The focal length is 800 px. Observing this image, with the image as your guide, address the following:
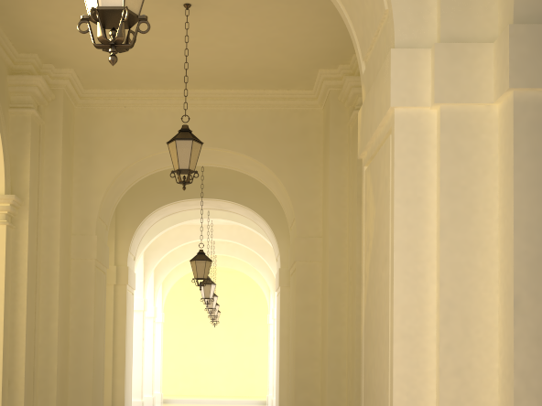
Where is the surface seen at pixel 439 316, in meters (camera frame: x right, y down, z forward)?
(1.17, 0.80, 5.68)

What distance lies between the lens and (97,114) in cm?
1471

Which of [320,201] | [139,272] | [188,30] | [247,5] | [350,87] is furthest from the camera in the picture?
[139,272]

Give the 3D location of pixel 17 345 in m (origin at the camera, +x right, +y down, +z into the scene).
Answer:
(-3.94, 2.19, 12.08)

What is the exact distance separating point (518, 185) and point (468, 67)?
964 mm

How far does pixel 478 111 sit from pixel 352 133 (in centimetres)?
757

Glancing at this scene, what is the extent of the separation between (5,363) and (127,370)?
7.03 metres

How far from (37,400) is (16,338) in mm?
1281

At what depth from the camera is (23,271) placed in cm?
1232

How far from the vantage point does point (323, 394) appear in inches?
530

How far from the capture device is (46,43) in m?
12.6

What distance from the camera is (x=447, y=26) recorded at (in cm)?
607

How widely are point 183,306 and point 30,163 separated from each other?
28393 millimetres

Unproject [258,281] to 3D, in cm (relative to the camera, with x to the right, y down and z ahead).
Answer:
(-54, 345, 3552)

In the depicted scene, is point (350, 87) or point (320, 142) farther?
point (320, 142)

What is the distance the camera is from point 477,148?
5.91 meters

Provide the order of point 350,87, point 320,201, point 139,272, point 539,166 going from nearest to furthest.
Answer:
point 539,166
point 350,87
point 320,201
point 139,272

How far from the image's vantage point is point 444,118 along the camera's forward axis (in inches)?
234

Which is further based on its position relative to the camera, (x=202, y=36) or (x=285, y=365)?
(x=285, y=365)

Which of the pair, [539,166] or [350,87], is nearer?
[539,166]

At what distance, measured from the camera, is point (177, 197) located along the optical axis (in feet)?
62.5

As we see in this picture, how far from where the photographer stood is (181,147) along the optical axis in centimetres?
1082

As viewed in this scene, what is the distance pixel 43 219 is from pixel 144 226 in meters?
6.20
